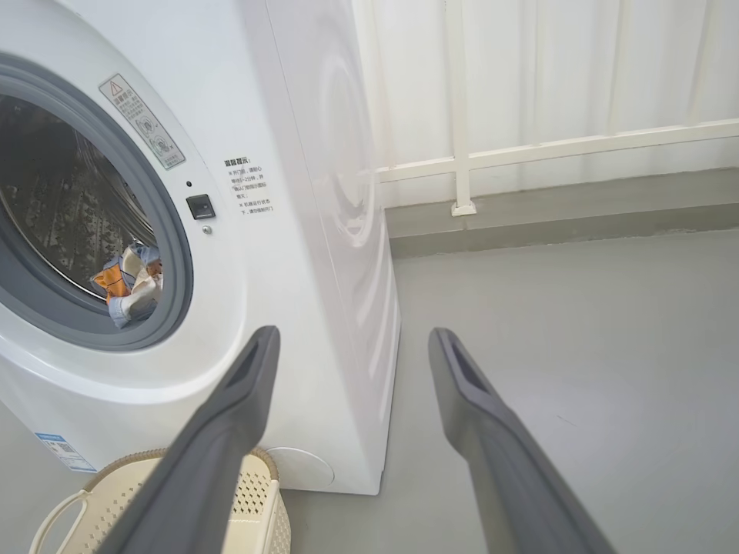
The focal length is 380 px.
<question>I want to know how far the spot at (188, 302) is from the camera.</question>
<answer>409 millimetres</answer>
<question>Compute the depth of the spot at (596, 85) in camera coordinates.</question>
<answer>1102 millimetres</answer>
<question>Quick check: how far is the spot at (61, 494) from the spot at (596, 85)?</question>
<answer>1589 millimetres</answer>
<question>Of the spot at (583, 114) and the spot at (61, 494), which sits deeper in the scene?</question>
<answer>The spot at (583, 114)</answer>
